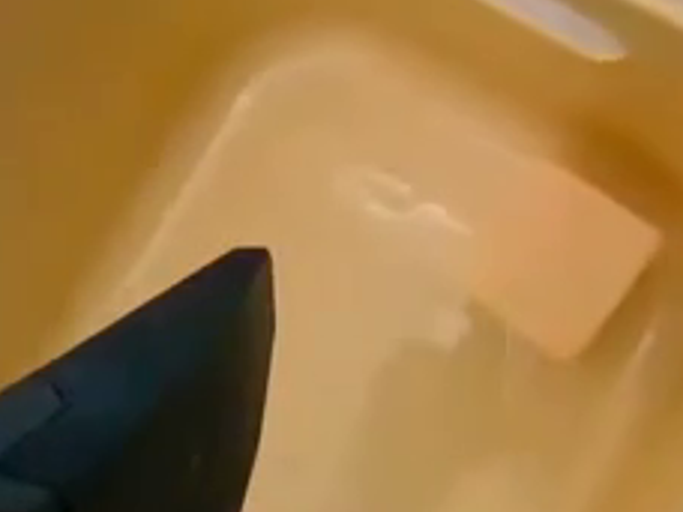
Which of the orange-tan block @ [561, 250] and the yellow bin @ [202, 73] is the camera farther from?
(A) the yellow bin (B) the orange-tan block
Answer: A
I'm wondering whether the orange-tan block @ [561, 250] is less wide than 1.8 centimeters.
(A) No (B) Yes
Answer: A
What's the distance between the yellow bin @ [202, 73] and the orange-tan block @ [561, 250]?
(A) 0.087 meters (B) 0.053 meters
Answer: A
